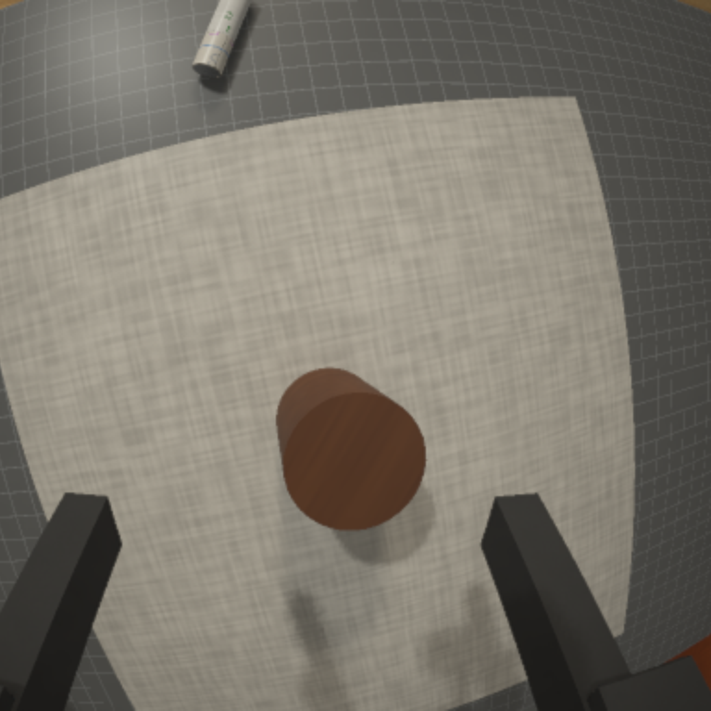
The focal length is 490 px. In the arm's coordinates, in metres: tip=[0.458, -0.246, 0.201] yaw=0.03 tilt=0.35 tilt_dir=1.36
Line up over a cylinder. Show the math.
Cylinder: at (347, 450)
Where the gripper would land: (277, 402)
Error right in the image ~ 0.026 m
Error up in the image ~ -0.005 m
Image right, in the arm's axes = (cos(yaw), sin(yaw)) = (cos(0.03), sin(0.03)) = (1.000, 0.030)
Image up, in the arm's axes = (-sin(yaw), cos(yaw)) = (-0.030, 1.000)
Move = error right * image right + error up * image up = 0.026 * (1.000, 0.030) + (-0.005) * (-0.030, 1.000) = (0.026, -0.004) m
Goal = tip + move = (0.458, -0.246) + (0.026, -0.004) = (0.484, -0.250) m
Distance to move = sqrt(0.026**2 + (-0.004)**2) = 0.026 m
Lined up to begin with (within 0.02 m)? 0.026 >= 0.02, so no
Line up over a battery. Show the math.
Battery: at (221, 37)
Where the gripper would land: (277, 402)
Error right in the image ~ -0.034 m
Error up in the image ~ 0.214 m
Image right, in the arm's axes = (cos(yaw), sin(yaw)) = (cos(0.03), sin(0.03)) = (1.000, 0.030)
Image up, in the arm's axes = (-sin(yaw), cos(yaw)) = (-0.030, 1.000)
Move = error right * image right + error up * image up = -0.034 * (1.000, 0.030) + 0.214 * (-0.030, 1.000) = (-0.040, 0.213) m
Goal = tip + move = (0.458, -0.246) + (-0.040, 0.213) = (0.418, -0.033) m
Distance to move = sqrt((-0.040)**2 + 0.213**2) = 0.217 m
Lined up to begin with (within 0.02 m)? 0.217 >= 0.02, so no
